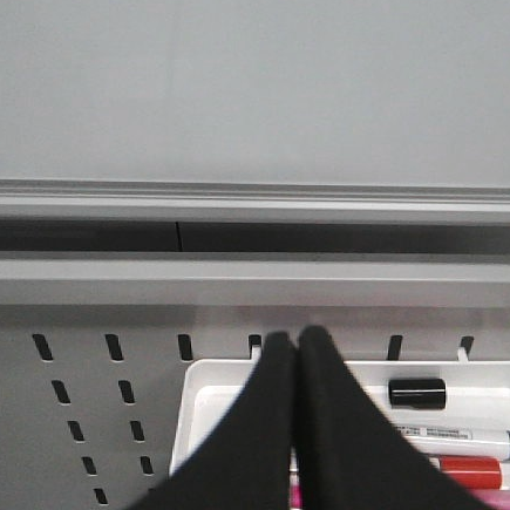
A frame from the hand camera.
Measured along its longest side, the black cap at 417,392 is about 3.3 centimetres.
The true width of the black cap at 417,392 is 1.8 centimetres.
Seen from the camera, the white tray at 508,379 lies at a depth of 34.3 centimetres.
From the red marker at 467,470 to the black cap at 417,392 it is 4.8 centimetres.
